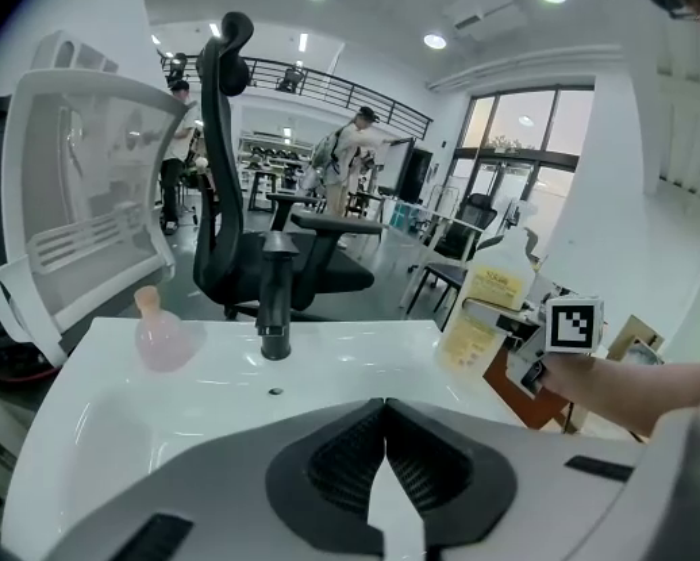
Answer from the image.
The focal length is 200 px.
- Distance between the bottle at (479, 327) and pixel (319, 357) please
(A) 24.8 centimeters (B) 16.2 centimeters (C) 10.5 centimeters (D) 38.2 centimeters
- (A) 24.8 centimeters
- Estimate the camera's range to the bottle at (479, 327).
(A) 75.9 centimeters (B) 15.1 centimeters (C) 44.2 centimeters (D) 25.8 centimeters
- (D) 25.8 centimeters
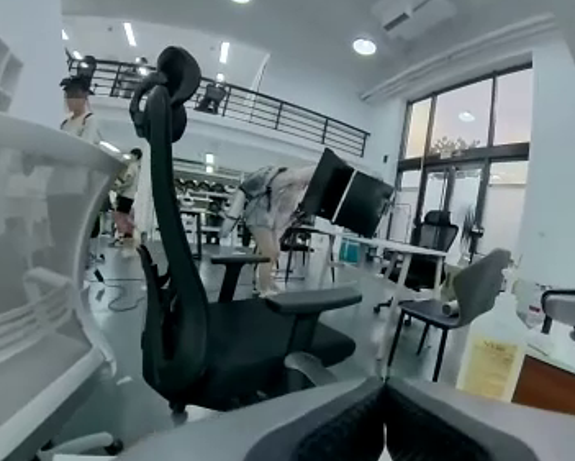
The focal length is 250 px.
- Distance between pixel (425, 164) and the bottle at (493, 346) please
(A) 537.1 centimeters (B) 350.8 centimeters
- (A) 537.1 centimeters
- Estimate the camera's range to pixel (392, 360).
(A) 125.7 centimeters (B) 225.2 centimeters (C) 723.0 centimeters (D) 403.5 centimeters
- (A) 125.7 centimeters
